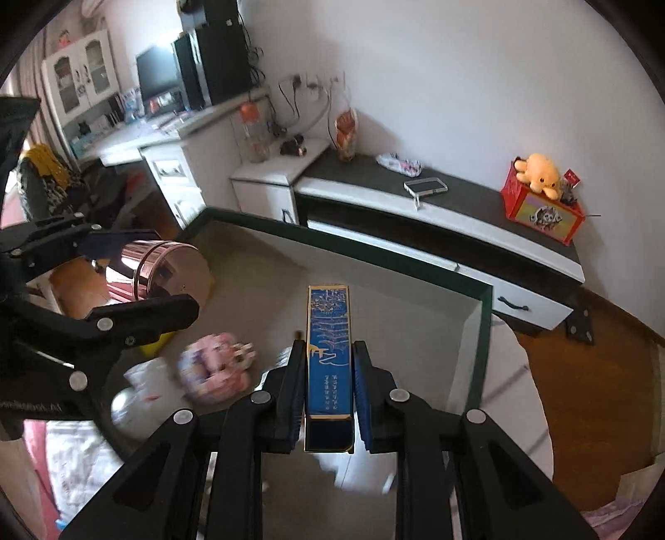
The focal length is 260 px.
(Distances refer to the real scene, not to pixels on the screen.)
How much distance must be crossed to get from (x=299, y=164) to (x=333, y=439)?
1.00 metres

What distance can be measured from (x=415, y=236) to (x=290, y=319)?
74.8 cm

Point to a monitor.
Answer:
(158, 74)

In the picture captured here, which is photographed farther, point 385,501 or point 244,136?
point 244,136

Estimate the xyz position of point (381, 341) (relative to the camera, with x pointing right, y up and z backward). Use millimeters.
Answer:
(43, -46, -200)

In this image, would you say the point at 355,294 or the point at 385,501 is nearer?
the point at 385,501

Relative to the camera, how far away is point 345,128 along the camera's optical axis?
874mm

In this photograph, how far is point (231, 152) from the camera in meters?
0.89

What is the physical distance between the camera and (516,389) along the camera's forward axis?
0.16 meters

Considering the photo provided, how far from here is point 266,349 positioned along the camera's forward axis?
7.84 inches

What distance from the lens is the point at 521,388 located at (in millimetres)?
160

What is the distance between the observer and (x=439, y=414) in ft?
0.23

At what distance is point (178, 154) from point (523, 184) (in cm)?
120.0

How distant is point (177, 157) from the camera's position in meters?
0.71

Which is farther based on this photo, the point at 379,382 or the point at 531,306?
the point at 531,306

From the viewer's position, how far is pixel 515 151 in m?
0.70

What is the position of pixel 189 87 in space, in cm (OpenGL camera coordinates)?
(-53.2, 76.2, -65.9)

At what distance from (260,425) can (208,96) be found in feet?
3.49
